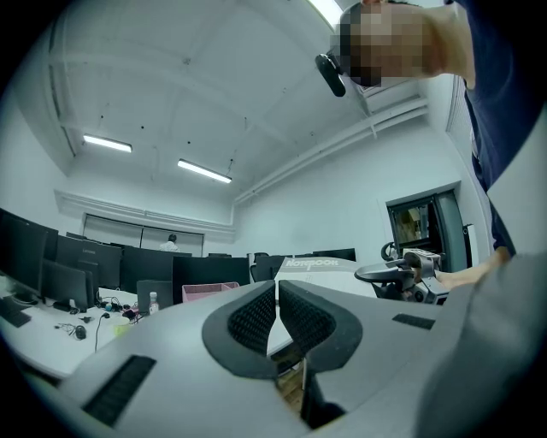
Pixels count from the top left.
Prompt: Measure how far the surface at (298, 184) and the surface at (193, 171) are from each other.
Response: 2.54m

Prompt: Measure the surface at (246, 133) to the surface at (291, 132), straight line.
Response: 0.85m

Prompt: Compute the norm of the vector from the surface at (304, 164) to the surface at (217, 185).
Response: 2.56m

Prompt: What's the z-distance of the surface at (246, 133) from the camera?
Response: 2.13m

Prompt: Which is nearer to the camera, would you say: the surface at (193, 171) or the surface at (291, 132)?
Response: The surface at (291, 132)

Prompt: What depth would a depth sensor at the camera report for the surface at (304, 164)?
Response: 2.21m

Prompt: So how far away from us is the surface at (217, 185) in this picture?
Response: 3.52m

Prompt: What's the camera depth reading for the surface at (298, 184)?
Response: 2.62m

